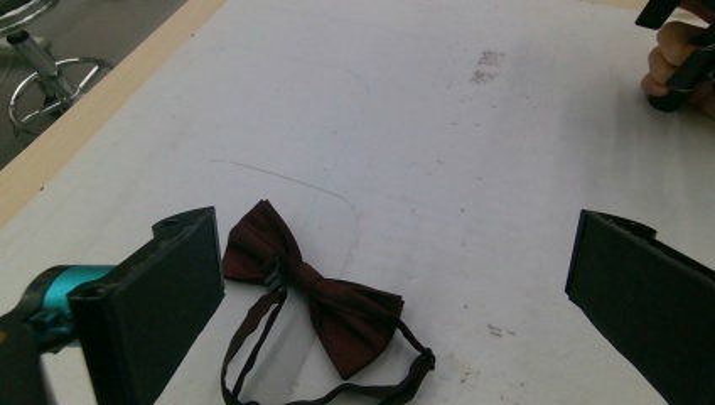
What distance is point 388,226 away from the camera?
258mm

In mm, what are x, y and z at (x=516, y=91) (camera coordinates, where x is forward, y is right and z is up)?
(325, 142, 99)

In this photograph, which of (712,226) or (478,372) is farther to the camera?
(712,226)

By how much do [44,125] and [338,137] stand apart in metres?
1.301

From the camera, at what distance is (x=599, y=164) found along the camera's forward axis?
28.2 cm

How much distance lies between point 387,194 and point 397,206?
13 millimetres

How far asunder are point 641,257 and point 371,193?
205 millimetres

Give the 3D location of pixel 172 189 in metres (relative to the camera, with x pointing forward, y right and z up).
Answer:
(0.277, -0.141, 0.010)

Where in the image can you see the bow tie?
[316,296]

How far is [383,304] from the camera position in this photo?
0.217 m

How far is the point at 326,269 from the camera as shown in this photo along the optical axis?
9.54 inches

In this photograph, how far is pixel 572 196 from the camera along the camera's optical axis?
268mm

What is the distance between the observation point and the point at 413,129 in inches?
11.98

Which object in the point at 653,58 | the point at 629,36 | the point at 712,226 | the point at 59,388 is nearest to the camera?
the point at 59,388

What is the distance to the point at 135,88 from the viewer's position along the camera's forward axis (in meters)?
0.356

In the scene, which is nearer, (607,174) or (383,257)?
(383,257)

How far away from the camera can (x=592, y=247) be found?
0.292 ft

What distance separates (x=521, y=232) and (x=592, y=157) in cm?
9.6
